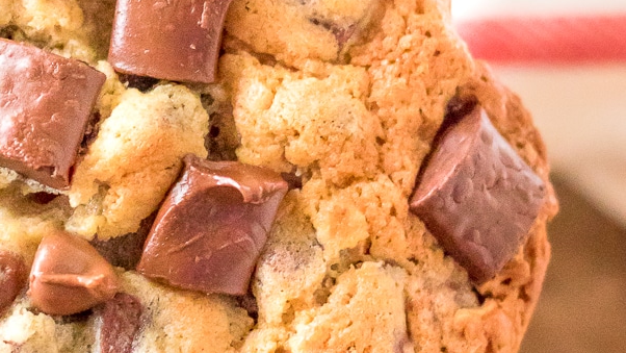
**How far does the chocolate chip in dough @ [477, 195] lie from the point of view of this shot? Round it. Tell me briefly.**
It's about 23 centimeters away.

**Exceeds 3 centimeters in width: the chocolate chip in dough @ [477, 195]?**
no

